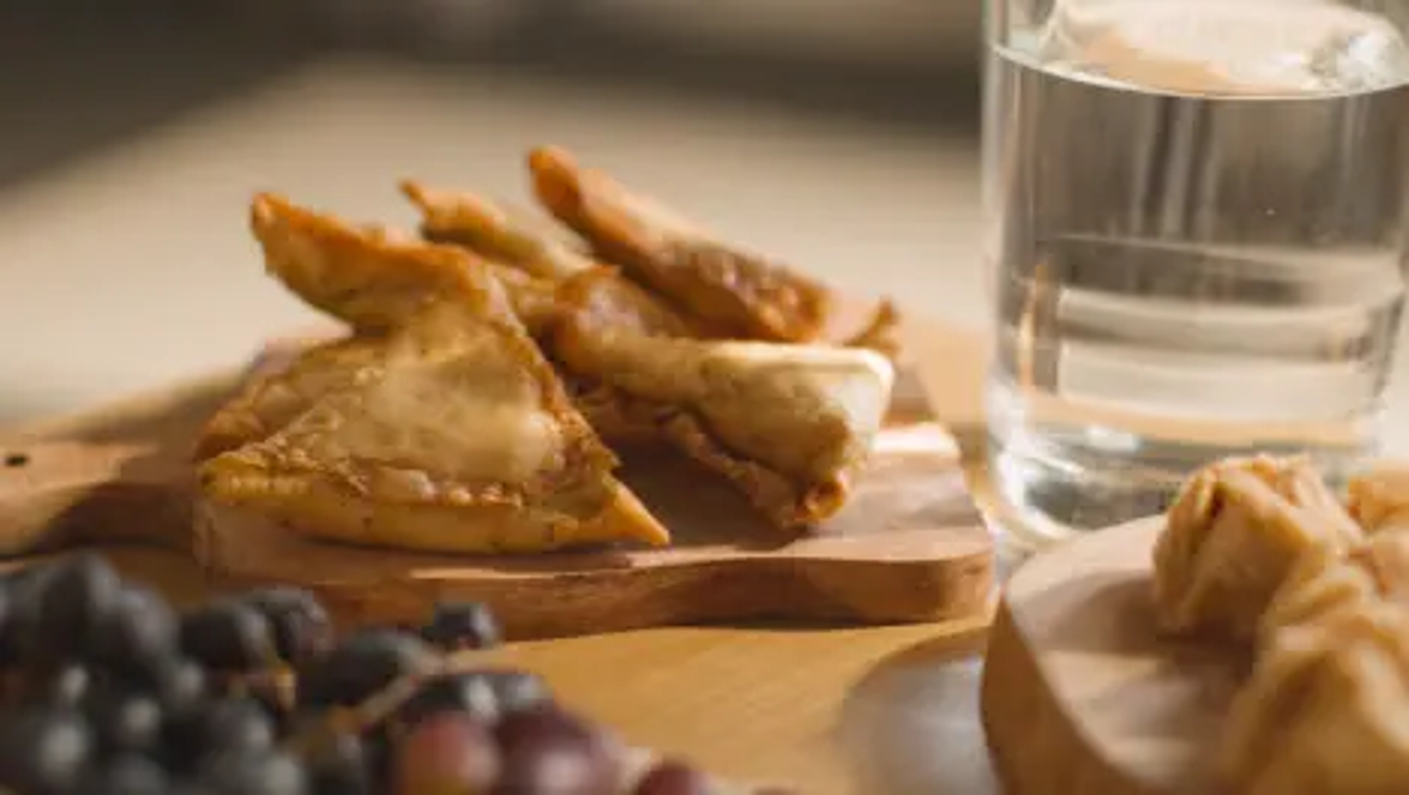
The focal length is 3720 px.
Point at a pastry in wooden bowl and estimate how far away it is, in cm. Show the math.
Location: (444, 447)
Opposite edges: (203, 465), (600, 447)
Apparent span = √((600 − 203)² + (465 − 447)²) = 397 px
Real span ≈ 7.3 cm
Depth = focal length × real span / apparent span = 3720 × 7.3 / 397 = 68.4 cm
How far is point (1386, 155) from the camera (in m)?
0.72
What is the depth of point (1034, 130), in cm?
73.2
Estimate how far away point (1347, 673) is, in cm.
58.0
